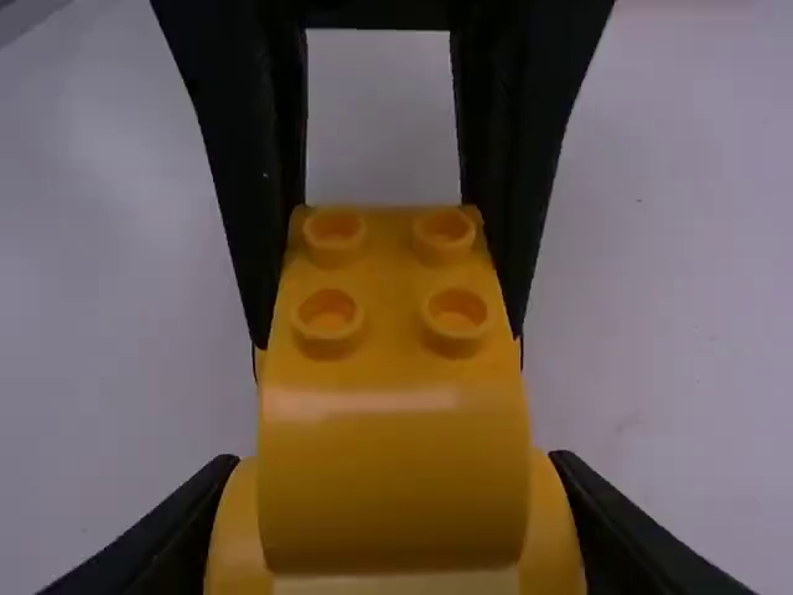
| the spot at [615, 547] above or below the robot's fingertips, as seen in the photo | below |
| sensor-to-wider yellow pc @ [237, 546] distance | 6.5 cm |
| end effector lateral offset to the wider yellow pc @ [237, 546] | 2.2 cm left |
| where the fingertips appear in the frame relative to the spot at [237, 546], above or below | above |
